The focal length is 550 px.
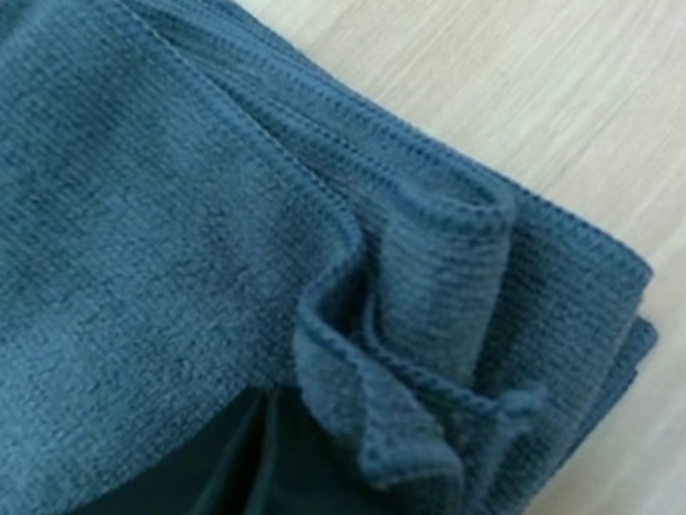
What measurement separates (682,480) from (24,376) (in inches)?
5.54

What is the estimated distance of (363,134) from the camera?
4.82 inches

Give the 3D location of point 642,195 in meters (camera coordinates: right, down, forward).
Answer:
(0.068, -0.014, 0.125)

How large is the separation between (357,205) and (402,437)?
0.049 metres

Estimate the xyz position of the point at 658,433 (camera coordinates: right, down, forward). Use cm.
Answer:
(6.5, 3.6, 11.3)

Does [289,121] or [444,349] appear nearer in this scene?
[444,349]

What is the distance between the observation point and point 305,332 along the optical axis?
0.353ft

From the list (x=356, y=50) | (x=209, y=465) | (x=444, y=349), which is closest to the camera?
(x=209, y=465)

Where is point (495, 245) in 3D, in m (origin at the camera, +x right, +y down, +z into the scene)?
(0.028, -0.002, 0.100)

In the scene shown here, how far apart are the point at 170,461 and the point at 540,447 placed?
2.52 inches

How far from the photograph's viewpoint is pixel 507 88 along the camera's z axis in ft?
0.448

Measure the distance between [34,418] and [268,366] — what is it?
53mm

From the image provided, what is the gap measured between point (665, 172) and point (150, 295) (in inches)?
4.68

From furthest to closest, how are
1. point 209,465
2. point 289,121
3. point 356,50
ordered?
point 356,50 → point 289,121 → point 209,465

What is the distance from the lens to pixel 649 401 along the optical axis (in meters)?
0.114

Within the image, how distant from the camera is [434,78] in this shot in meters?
0.141

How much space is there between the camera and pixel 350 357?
102 millimetres

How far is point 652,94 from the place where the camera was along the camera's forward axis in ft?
0.426

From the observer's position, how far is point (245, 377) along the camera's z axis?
0.375 ft

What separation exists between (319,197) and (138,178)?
45 mm

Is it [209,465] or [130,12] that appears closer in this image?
[209,465]

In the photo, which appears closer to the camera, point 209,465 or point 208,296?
point 209,465

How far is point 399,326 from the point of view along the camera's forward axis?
104 millimetres
